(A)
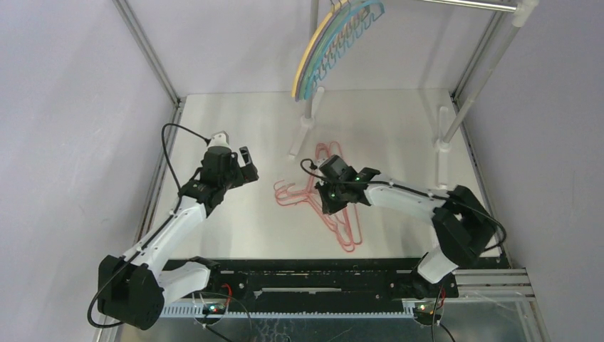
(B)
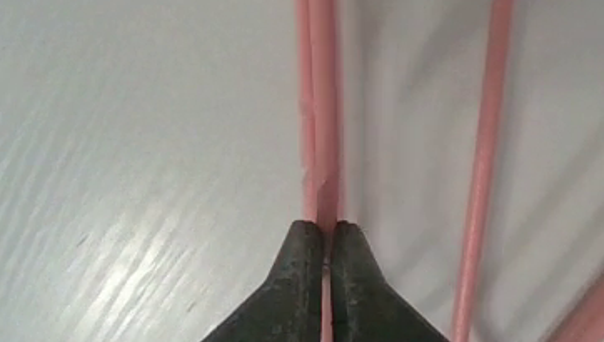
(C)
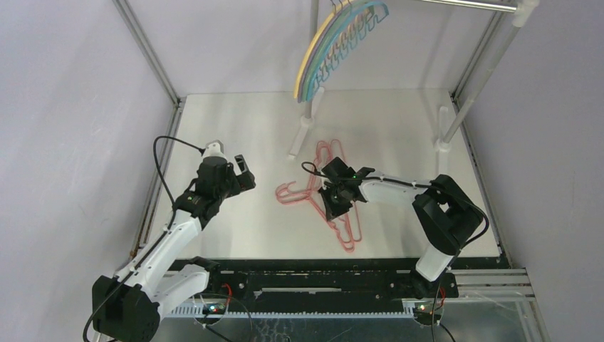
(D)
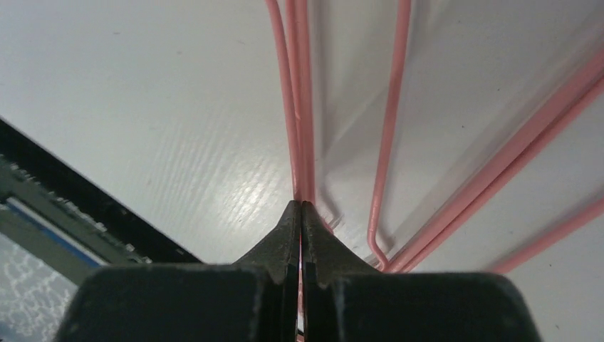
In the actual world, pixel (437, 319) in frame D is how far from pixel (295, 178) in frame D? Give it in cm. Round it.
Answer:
around 13 cm
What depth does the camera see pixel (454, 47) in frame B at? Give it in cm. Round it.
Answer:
around 16 cm
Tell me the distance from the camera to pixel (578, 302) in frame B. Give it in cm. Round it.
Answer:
around 18 cm
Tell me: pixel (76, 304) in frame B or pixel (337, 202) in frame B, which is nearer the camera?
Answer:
pixel (337, 202) in frame B
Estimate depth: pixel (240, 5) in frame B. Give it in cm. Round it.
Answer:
around 17 cm
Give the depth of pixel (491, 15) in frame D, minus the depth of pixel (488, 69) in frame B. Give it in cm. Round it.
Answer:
-5 cm
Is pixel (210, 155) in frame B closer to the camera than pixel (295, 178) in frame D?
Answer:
no
